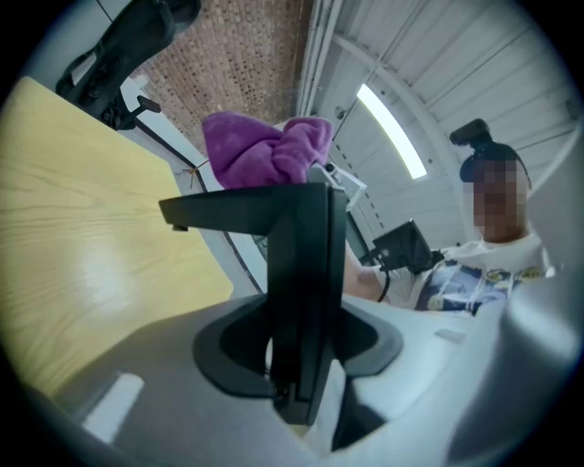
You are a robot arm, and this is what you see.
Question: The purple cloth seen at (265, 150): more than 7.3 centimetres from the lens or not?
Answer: yes

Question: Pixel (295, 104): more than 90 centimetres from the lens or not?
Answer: yes

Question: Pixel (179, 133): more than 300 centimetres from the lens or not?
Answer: no

